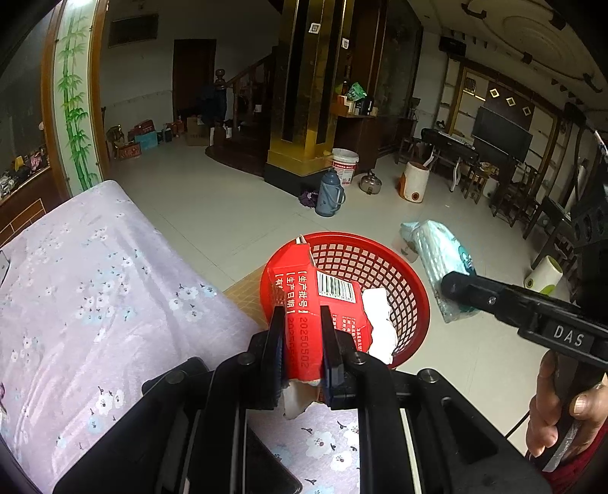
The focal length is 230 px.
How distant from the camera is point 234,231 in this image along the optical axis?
1.619 m

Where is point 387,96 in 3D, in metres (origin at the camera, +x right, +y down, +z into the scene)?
(1.441, -2.667, 3.135)

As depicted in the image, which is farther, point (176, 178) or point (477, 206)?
point (477, 206)

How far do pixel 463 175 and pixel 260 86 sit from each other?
3.509 meters

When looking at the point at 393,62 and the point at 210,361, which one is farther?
the point at 393,62

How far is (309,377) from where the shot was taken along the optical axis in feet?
0.267

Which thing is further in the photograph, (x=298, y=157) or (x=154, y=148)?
(x=154, y=148)

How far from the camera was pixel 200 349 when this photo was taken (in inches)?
8.20

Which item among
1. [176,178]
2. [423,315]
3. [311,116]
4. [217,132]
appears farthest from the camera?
[217,132]

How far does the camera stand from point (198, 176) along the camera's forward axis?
2283 millimetres

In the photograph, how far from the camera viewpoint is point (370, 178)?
2.284m

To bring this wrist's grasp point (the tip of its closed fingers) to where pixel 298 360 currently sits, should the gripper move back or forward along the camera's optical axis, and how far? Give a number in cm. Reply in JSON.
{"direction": "back", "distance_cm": 4.7}

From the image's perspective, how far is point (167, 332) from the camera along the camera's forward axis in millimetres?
218

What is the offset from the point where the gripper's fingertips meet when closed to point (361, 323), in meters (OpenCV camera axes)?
(0.037, 0.009, 0.006)

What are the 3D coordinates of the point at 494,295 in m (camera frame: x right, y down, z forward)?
(0.114, 0.025, 0.102)

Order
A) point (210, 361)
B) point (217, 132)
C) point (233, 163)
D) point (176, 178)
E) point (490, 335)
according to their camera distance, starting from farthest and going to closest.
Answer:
1. point (217, 132)
2. point (233, 163)
3. point (176, 178)
4. point (490, 335)
5. point (210, 361)

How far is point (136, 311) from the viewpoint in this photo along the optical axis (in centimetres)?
23.1

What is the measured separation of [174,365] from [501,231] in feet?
11.409

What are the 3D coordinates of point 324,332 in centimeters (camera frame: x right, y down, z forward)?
(0.9, 3.3, 9.3)

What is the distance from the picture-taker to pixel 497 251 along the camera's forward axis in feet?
6.158

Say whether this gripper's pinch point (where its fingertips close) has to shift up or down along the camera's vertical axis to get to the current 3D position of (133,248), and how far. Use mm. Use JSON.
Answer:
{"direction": "up", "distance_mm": 43}

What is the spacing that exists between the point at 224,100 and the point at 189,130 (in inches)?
39.10

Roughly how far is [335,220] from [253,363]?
1.814m

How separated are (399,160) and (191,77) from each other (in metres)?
4.259

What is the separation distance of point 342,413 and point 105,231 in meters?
0.495

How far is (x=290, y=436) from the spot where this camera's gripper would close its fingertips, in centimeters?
12.2

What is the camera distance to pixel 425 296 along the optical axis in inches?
10.41
